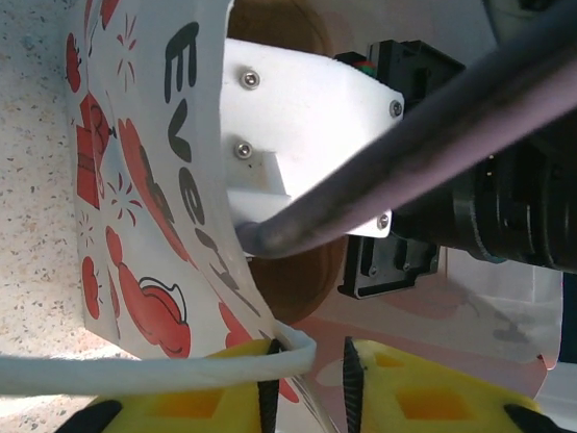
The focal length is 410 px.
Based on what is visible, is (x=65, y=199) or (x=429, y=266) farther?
(x=65, y=199)

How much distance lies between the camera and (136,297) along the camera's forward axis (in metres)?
0.191

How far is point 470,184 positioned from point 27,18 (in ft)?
0.954

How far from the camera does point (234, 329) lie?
12.6 centimetres

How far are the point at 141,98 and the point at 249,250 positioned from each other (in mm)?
60

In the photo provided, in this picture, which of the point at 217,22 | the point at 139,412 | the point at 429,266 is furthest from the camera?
the point at 429,266

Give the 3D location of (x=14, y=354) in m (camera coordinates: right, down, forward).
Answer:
(-0.174, 0.087, 0.263)

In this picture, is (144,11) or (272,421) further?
(144,11)

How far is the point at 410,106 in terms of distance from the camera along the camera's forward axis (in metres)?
0.152

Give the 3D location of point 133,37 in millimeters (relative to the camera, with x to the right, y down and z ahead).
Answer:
(-47, -54, 124)

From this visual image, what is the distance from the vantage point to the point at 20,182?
0.865 feet

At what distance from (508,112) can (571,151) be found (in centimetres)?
4.7

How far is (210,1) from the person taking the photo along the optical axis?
3.34 inches

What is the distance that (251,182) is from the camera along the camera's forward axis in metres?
0.115

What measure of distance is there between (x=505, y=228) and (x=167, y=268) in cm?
12.0

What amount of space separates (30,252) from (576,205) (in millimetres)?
295

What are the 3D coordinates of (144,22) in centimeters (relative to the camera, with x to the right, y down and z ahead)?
(-4.1, -5.5, 11.6)

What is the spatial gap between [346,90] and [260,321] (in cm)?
7.5

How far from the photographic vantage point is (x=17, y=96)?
0.262 metres

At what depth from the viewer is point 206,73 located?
0.090 m

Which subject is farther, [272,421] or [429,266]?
[429,266]

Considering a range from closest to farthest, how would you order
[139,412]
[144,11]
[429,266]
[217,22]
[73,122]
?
[139,412]
[217,22]
[144,11]
[429,266]
[73,122]

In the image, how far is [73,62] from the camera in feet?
0.816
